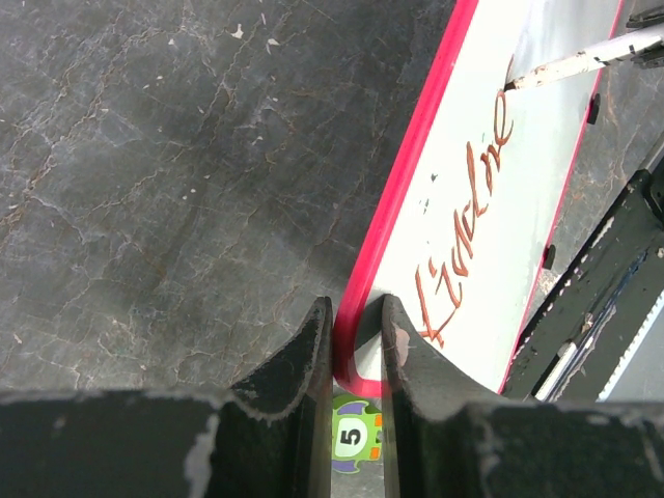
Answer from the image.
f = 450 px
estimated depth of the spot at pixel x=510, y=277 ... 29 cm
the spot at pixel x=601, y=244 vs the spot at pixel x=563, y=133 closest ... the spot at pixel x=563, y=133
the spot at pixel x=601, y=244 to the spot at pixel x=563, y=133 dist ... 19 cm
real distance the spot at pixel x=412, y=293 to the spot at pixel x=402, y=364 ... 7 cm
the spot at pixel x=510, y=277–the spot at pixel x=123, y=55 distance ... 29 cm
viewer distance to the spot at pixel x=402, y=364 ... 9 cm
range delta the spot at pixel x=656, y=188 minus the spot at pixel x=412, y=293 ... 31 cm
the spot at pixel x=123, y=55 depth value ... 30 cm
